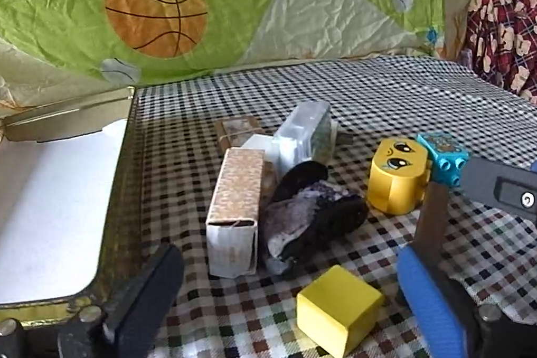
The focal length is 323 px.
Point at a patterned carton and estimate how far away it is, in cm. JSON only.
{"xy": [238, 207], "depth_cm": 15.8}
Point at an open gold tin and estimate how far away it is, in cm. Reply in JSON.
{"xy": [108, 201], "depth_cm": 14.1}
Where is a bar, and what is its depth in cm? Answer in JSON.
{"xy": [431, 223], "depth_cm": 17.0}
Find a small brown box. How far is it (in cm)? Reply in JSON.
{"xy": [238, 128], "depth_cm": 30.1}
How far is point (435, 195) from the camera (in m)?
0.192
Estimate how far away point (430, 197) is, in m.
0.191
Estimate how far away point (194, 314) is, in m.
0.143
